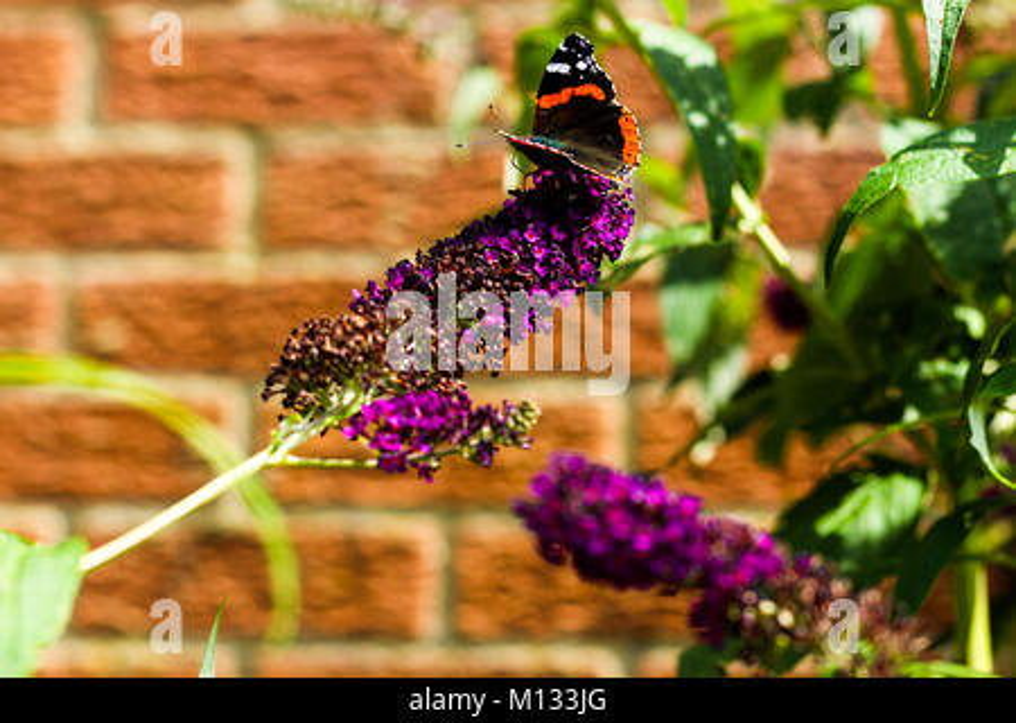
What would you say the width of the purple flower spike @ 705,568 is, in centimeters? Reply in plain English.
The width across the purple flower spike @ 705,568 works out to 3.5 cm.
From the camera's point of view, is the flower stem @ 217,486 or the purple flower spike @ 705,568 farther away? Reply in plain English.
Of the purple flower spike @ 705,568 and the flower stem @ 217,486, the camera is farther from the purple flower spike.
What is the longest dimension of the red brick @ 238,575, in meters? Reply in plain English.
A ruler laid along the red brick @ 238,575 would read about 0.194 m.
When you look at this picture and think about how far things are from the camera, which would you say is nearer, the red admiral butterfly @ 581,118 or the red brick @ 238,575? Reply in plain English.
The nearer to the camera, of the red admiral butterfly @ 581,118 and the red brick @ 238,575, is the red admiral butterfly.
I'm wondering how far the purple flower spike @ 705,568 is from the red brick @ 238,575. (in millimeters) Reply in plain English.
Between the red brick @ 238,575 and the purple flower spike @ 705,568, the distance is 483 mm.
